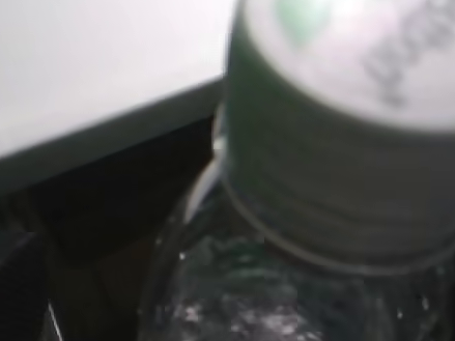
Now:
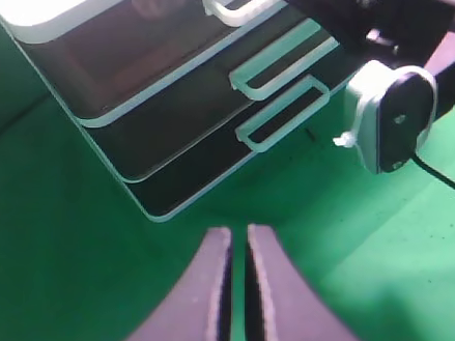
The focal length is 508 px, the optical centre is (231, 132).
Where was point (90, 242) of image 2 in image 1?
out of view
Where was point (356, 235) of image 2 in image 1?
out of view
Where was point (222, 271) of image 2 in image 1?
on the gripper
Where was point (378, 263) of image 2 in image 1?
out of view
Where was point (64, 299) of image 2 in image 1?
out of view
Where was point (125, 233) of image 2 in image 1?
out of view
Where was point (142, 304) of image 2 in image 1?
out of view
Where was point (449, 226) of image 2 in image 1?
out of view
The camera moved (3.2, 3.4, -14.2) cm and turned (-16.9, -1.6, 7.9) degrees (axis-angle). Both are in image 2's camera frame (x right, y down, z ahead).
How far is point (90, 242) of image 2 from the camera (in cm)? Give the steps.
Same point in image 1: out of view, so can't triangulate
Depth ≈ 53.6 cm
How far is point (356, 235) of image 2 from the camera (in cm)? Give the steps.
Same point in image 1: out of view, so can't triangulate
Depth ≈ 50.0 cm
